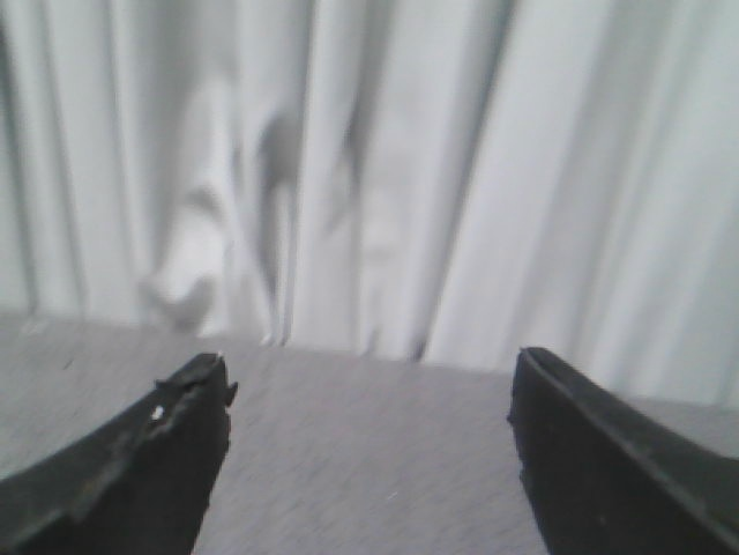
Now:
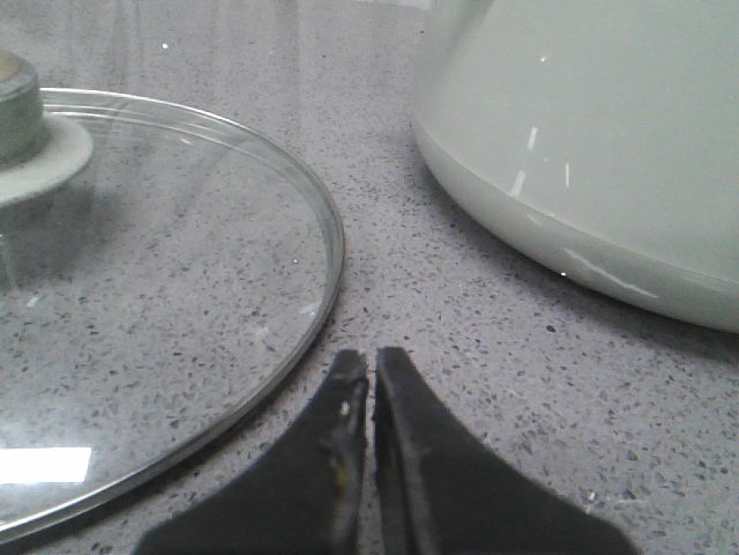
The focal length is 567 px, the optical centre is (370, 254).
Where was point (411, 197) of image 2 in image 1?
out of view
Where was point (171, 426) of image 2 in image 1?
out of view
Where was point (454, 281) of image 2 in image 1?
out of view
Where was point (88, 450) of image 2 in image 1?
out of view
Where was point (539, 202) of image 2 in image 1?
out of view
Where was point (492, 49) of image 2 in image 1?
out of view
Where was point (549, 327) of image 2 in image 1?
out of view
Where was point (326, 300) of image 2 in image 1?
out of view
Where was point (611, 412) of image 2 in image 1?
out of view
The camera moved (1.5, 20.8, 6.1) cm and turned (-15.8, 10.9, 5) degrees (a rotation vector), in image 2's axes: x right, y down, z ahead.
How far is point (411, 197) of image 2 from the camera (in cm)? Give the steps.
In image 1: out of view, so can't triangulate
Depth by eye ≈ 27.2 cm
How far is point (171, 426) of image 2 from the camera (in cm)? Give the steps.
In image 1: out of view, so can't triangulate
Depth by eye ≈ 15.4 cm
